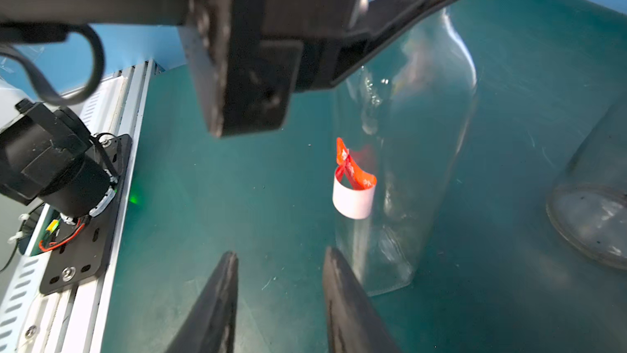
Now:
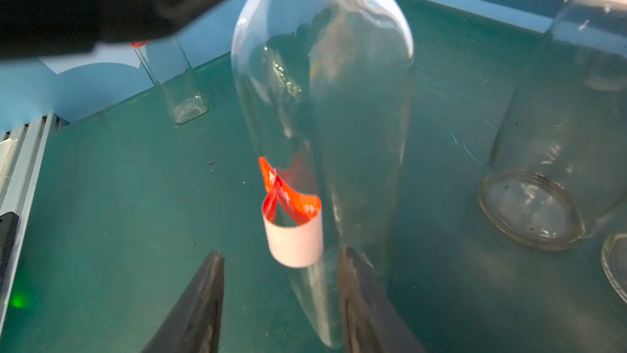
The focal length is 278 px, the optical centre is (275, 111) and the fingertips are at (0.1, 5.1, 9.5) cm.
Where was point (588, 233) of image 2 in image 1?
out of view
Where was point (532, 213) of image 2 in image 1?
[606, 229]
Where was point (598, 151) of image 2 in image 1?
out of view
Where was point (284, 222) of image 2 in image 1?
[346, 185]
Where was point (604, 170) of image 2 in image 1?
out of view
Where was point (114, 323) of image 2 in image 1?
[201, 230]
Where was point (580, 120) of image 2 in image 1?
out of view
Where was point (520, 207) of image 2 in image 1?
[592, 220]
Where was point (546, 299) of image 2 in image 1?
[599, 310]
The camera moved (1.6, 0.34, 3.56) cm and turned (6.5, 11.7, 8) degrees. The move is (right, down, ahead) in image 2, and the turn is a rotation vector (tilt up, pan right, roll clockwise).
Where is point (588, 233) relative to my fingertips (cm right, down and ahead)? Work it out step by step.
In image 1: out of view, so can't triangulate
Depth by eye ≈ 19.7 cm
Right of the camera ≈ 22.2 cm
Down from the camera ≈ 8.2 cm
From the fingertips = (right, down, depth) − fingertips = (22.2, 8.2, 19.7) − (0.1, 5.1, 9.5) = (22.1, 3.1, 10.2) cm
If I closed now, would that point be between the fingertips? no
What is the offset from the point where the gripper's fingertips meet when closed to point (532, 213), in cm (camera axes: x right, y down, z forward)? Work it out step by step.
In image 1: (606, 229)
Lens distortion: small, but non-square pixels can throw off triangulation
Depth by eye ≈ 22.3 cm
Right of the camera ≈ 20.7 cm
Down from the camera ≈ 7.7 cm
From the fingertips = (right, down, depth) − fingertips = (20.7, 7.7, 22.3) − (0.1, 5.1, 9.5) = (20.6, 2.6, 12.8) cm
If I closed now, would that point be between the fingertips? no
